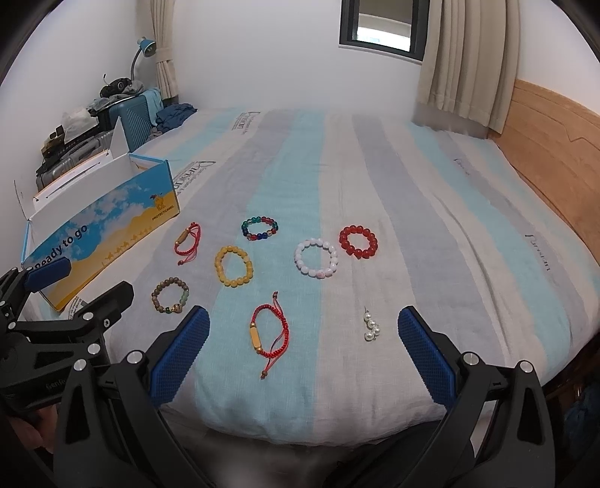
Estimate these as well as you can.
(1) how far away is the surface at (357, 300) from the surface at (272, 367)
Tell me briefly.
Solution: About 14.5 cm, straight-line.
(2) Please compare the surface at (357, 300) and the surface at (239, 73) and say which is nearer to the camera. Tell me briefly.
Solution: Closer: the surface at (357, 300)
(3) Find the depth of the surface at (442, 291). Answer in a sentence.
Solution: It's roughly 32.3 cm from the lens.
(4) closest to cam between the surface at (320, 423) and the surface at (391, 283)? Tell me briefly.
Solution: Should be the surface at (320, 423).
(5) From the surface at (391, 283), how far is the surface at (490, 342)? Answer in a sentence.
Solution: It comes to 19.7 cm.
